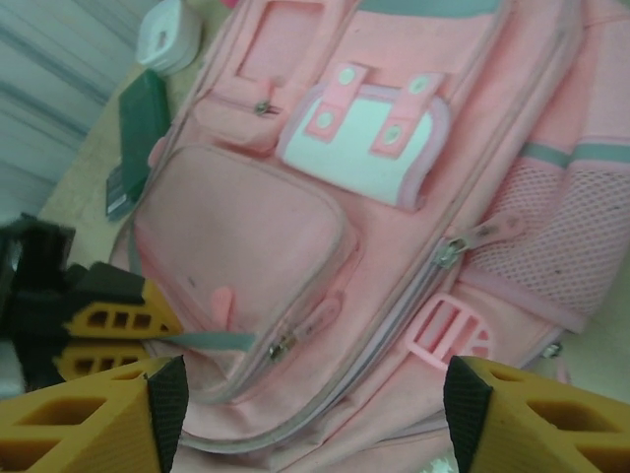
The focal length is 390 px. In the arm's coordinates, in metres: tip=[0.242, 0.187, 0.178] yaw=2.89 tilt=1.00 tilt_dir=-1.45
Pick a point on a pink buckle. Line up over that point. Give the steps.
Pink buckle: pixel (448, 335)
Going straight down, the gripper lands at: (438, 393)
Error right in the picture ≈ 0.010 m
Error up in the picture ≈ 0.026 m
Picture right, in the arm's axes = (cos(yaw), sin(yaw)) = (cos(2.89), sin(2.89)) = (-0.969, 0.249)
Picture up, in the arm's axes = (-sin(yaw), cos(yaw)) = (-0.249, -0.969)
Move = error right × picture right + error up × picture up = 0.010 × (-0.969, 0.249) + 0.026 × (-0.249, -0.969) = (-0.016, -0.023) m
Goal = tip + move = (0.242, 0.187) + (-0.016, -0.023) = (0.226, 0.164) m
Length of the move = √((-0.016)² + (-0.023)²) = 0.028 m
Lined up before moving (within 0.02 m)? 0.028 ≥ 0.02, so no
